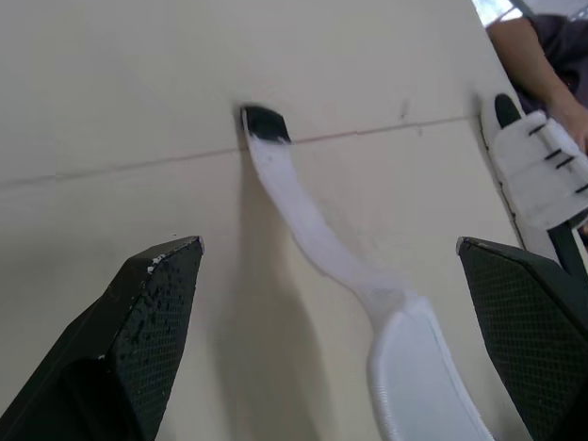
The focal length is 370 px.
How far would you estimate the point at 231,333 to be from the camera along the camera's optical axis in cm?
14.4

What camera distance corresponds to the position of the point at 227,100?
18.7 cm

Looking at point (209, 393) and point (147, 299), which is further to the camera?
point (209, 393)

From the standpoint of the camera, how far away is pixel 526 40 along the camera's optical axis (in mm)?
742

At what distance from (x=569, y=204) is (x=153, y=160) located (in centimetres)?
37.3

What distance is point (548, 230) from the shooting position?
36.1cm

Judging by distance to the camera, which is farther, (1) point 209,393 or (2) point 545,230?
(2) point 545,230

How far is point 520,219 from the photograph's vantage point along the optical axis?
35.6 cm

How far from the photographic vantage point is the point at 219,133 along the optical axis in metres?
0.176

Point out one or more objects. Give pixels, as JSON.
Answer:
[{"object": "long strap", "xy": [307, 231]}]

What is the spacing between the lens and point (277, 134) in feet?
0.622

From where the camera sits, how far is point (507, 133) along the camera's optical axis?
1.210 ft

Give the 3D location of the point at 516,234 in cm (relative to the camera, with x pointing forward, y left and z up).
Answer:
(37.4, -22.8, -1.4)

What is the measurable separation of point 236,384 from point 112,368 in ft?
0.296

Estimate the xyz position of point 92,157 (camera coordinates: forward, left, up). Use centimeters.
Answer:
(13.6, 7.4, 2.3)

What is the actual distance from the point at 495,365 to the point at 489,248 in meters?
0.026

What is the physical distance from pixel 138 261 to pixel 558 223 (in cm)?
39.6
